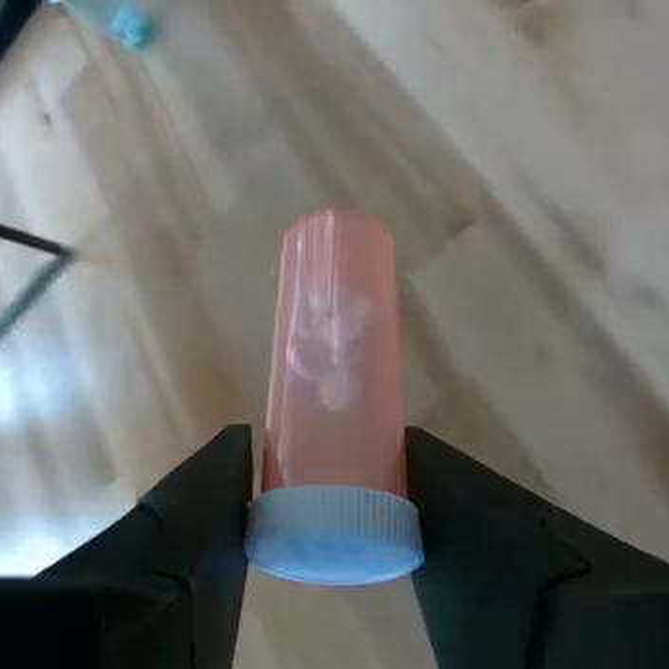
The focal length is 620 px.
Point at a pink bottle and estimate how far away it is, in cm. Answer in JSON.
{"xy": [329, 375], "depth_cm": 10.1}
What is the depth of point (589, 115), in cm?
21.2
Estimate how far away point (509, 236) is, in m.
0.22
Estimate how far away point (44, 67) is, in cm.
41.5
